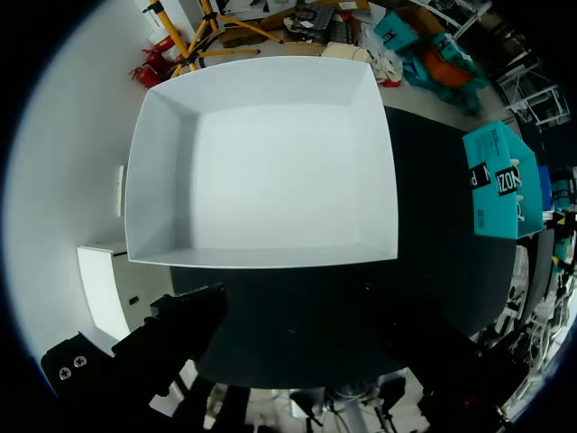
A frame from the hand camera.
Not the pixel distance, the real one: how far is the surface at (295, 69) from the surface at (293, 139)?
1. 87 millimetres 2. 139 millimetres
2. 139 millimetres
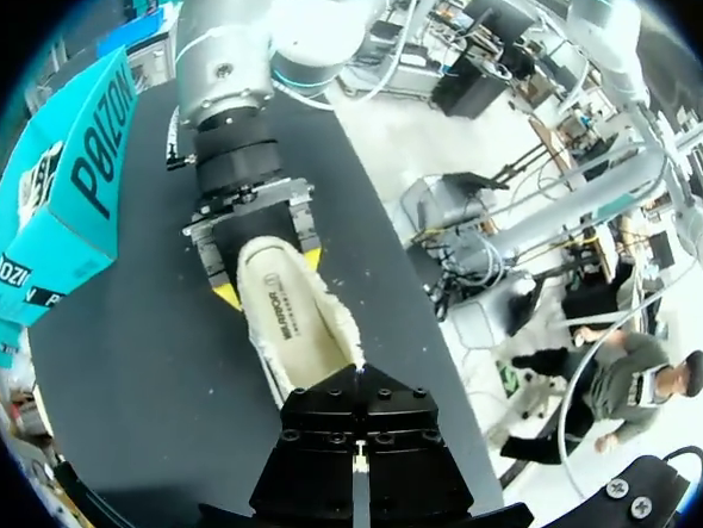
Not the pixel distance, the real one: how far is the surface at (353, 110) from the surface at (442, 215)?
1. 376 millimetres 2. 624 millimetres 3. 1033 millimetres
3. 1033 millimetres
